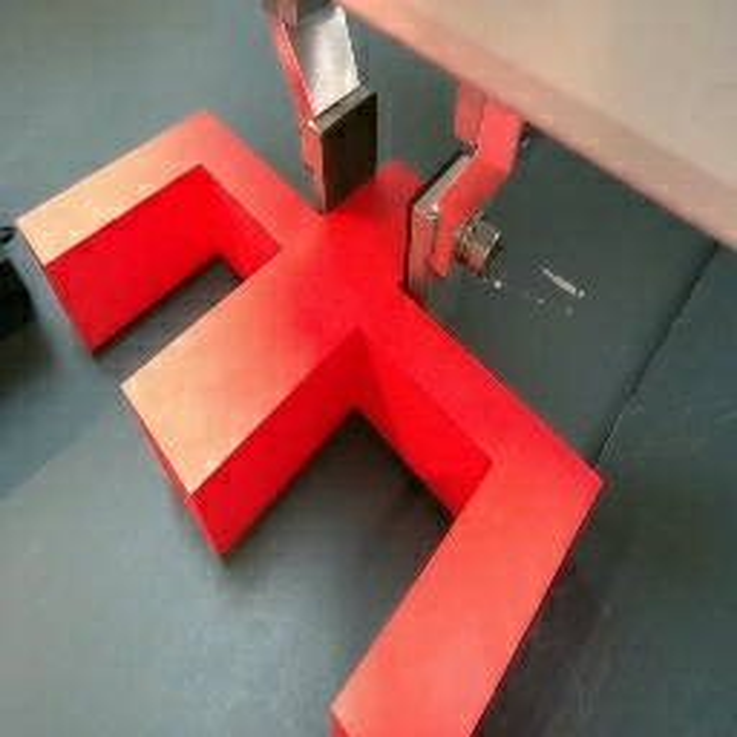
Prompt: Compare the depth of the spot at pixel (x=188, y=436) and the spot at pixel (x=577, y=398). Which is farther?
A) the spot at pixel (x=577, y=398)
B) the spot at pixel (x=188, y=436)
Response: A

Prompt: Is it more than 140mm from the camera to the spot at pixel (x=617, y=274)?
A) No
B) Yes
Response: B

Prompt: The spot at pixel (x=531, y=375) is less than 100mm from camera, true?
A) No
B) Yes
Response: A

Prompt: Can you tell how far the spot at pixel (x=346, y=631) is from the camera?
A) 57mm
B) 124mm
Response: B

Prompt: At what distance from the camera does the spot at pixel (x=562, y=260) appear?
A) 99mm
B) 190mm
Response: B

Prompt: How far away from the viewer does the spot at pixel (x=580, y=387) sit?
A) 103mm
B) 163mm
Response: B

